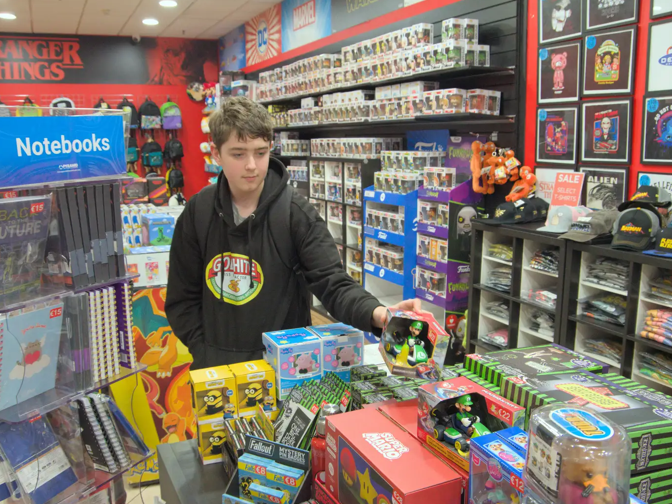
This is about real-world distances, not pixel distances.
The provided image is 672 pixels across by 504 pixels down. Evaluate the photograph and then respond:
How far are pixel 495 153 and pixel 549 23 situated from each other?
2.97 feet

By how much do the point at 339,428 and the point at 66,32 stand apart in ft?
32.1

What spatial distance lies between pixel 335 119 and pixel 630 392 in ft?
16.1

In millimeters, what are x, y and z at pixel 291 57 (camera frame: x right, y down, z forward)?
(-605, -2662, 7565)

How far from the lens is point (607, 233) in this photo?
3.11 m

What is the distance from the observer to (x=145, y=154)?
9502 mm

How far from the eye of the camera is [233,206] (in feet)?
6.95

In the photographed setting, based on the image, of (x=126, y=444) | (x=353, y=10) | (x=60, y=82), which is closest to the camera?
(x=126, y=444)

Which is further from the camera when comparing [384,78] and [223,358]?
[384,78]

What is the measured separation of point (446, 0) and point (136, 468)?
4159mm

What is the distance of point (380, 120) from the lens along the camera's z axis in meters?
5.04

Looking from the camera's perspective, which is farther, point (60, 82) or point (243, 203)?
point (60, 82)

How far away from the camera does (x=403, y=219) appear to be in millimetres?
4752

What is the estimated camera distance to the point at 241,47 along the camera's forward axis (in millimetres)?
9205

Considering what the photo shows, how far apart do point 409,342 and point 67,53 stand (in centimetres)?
969

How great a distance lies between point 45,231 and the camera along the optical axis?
5.88 feet

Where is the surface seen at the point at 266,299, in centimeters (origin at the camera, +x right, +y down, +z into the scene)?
(-26, 18, 207)

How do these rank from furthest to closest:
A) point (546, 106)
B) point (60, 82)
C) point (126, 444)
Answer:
1. point (60, 82)
2. point (546, 106)
3. point (126, 444)

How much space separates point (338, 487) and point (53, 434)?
1104 mm

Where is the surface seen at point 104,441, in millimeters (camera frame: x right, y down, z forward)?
(-808, 660, 1917)

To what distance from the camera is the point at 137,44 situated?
958 cm

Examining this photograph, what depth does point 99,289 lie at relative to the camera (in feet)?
6.36

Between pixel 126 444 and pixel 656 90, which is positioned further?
pixel 656 90
